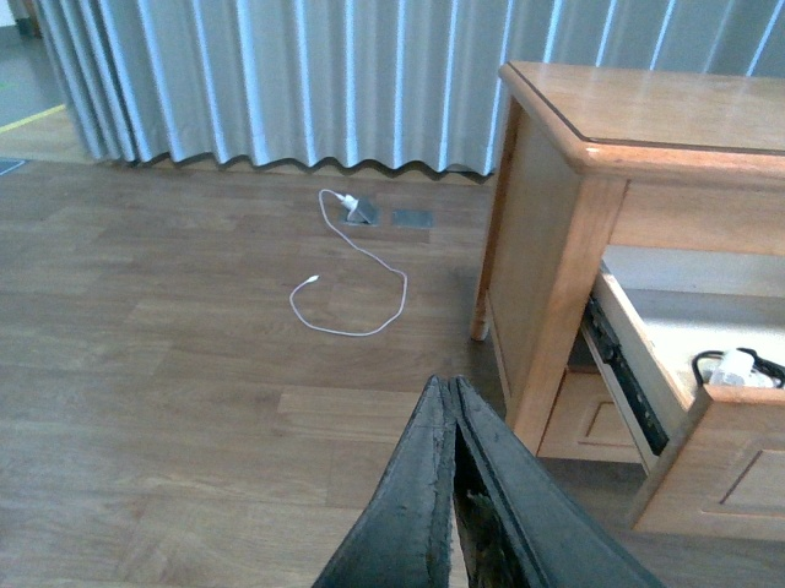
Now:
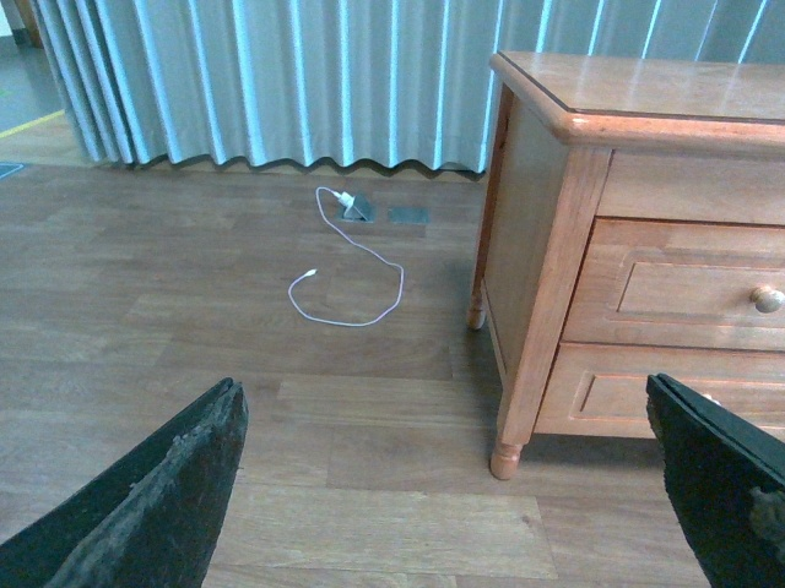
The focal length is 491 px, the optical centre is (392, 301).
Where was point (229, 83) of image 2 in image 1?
[233, 82]
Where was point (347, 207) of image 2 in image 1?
[351, 210]
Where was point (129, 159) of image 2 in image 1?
[131, 157]
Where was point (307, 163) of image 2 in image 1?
[310, 163]
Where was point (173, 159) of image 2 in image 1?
[175, 158]
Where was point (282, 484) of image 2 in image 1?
[281, 502]
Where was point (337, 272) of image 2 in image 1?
[340, 278]
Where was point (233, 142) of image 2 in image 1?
[236, 141]
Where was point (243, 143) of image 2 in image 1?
[246, 142]
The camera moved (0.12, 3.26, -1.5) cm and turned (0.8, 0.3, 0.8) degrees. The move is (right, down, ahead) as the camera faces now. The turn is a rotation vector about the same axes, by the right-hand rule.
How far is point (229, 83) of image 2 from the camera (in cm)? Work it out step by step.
Match in image 1: (233, 82)
Lens distortion: small
Corrected for the turn = (233, 82) rotated by (-0.8, -0.3, -0.8) degrees = (228, 92)
Shift in y = 92 - 83 = 9 px, too small to triangulate
Depth by eye ≈ 157.7 cm
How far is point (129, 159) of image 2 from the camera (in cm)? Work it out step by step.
Match in image 1: (131, 157)
Lens distortion: small
Corrected for the turn = (131, 157) rotated by (-0.8, -0.3, -0.8) degrees = (127, 168)
Shift in y = 168 - 159 = 9 px, too small to triangulate
Depth by eye ≈ 169.6 cm
